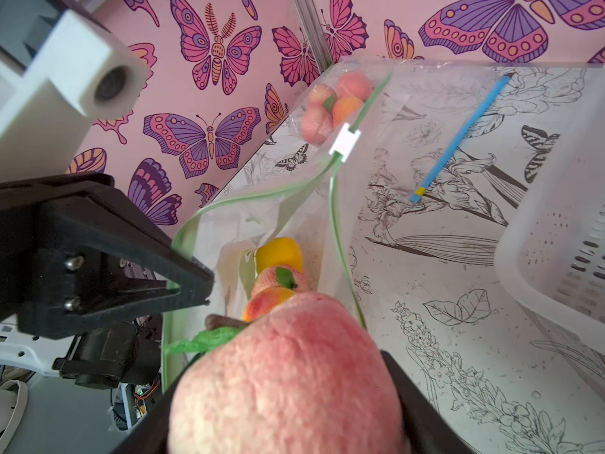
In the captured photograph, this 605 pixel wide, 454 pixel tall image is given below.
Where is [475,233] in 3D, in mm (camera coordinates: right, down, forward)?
(219, 7, 336)

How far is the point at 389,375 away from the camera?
0.079m

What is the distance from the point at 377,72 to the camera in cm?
60.2

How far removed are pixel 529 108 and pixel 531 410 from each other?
37.6cm

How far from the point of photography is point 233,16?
0.576 metres

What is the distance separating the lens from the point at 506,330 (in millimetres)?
276

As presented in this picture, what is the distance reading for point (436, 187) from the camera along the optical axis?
391 millimetres

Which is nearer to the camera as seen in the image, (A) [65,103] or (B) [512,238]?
(A) [65,103]

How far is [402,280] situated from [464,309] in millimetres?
71

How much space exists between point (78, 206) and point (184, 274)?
5.6 centimetres

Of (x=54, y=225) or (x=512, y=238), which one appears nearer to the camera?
(x=54, y=225)

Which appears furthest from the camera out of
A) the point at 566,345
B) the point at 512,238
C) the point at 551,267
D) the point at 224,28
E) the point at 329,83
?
the point at 329,83

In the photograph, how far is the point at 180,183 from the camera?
64.7 cm

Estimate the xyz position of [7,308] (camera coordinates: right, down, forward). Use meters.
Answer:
(-0.136, 0.035, 0.112)

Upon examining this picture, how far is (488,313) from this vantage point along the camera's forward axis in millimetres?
289

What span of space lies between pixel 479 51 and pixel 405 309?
19.07 inches

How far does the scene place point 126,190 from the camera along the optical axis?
573 millimetres

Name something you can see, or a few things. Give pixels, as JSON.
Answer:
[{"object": "white slider", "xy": [344, 142]}, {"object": "zip-top bag", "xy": [287, 220]}]
